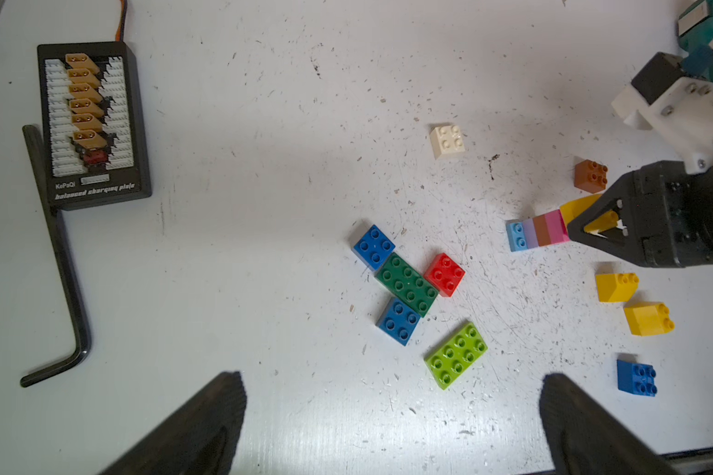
If the red square at [444, 273] were turned to face away from the hex key at [57, 367], which way would it face in the image, left or right? Answer: right
If the arm must grab whichever item is horizontally nearer the right edge of the image, which does it take, the red square at [444, 273] or the hex key at [57, 367]? Answer: the red square
